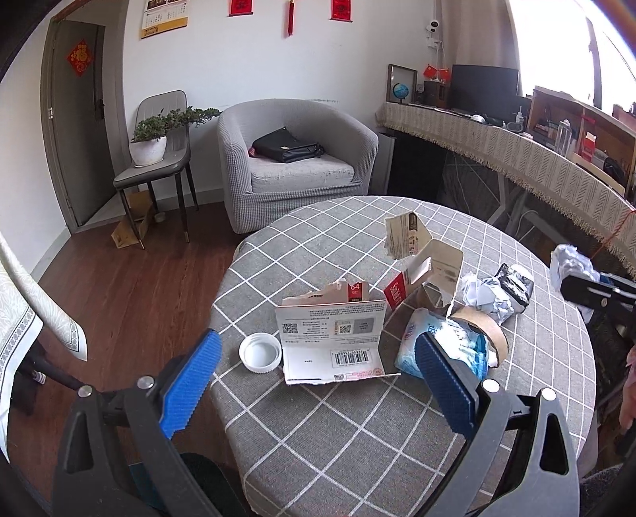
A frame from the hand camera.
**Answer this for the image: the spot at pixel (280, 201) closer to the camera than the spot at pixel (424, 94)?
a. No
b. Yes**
b.

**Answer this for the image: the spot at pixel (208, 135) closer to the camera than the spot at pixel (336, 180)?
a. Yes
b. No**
b.

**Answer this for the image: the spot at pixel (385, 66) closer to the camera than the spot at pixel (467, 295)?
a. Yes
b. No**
b.

